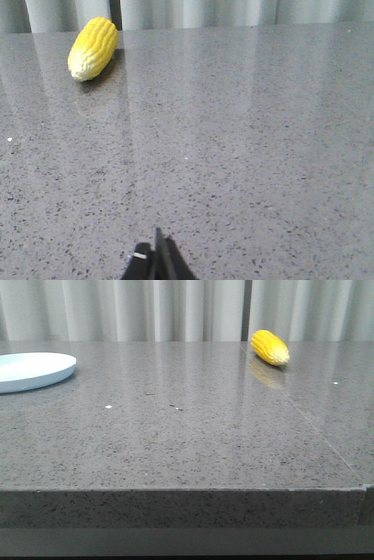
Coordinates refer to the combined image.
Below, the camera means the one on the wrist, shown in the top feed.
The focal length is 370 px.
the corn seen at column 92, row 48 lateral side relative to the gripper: left
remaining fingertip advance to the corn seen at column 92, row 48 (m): 0.362
